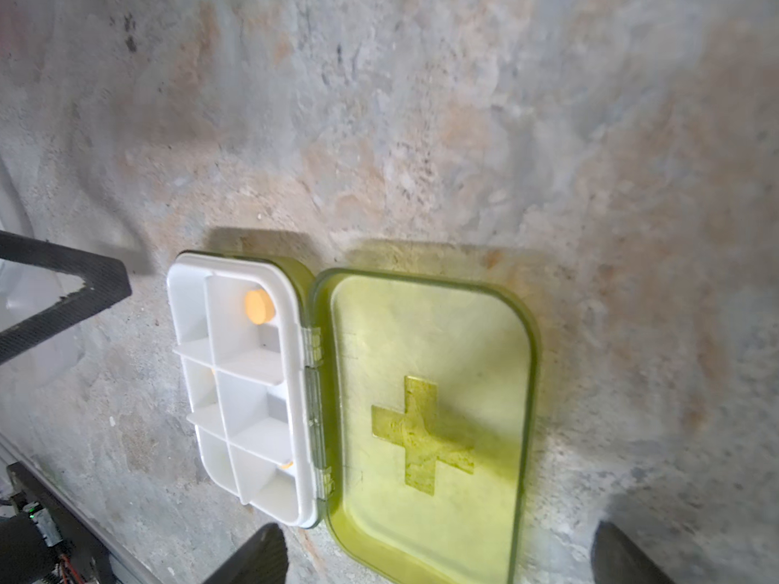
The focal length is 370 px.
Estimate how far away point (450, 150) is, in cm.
9.2
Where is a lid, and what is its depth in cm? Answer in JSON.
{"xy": [424, 367], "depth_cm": 11.2}
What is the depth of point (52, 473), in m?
0.361
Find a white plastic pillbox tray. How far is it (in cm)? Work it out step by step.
Position in the image: (242, 360)
Edge pixels: (229, 259), (256, 508)
Span in the image = √((256 − 229)² + (508 − 259)²) = 250 px
True span ≈ 9.6 cm
Distance = focal length × true span ÷ span in the image = 370 × 9.6 ÷ 250 = 14.2 cm
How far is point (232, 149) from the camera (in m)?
0.128
